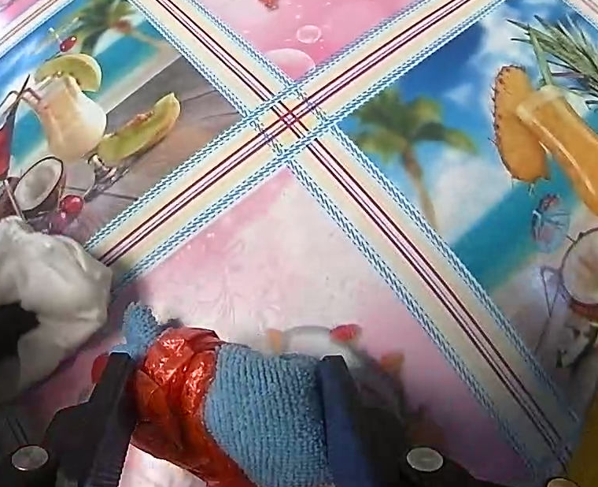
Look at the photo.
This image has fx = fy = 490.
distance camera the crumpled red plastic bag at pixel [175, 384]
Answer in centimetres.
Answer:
approx. 10.6 centimetres
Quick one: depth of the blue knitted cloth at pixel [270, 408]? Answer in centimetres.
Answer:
approx. 10.2 centimetres
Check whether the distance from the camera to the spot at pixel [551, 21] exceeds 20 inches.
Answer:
no
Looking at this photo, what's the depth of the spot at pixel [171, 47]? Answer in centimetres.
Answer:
approx. 18.3 centimetres
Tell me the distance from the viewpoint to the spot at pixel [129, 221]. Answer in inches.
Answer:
approx. 6.3 inches
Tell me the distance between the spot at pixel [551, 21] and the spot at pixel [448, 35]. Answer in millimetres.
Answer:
approx. 50 millimetres
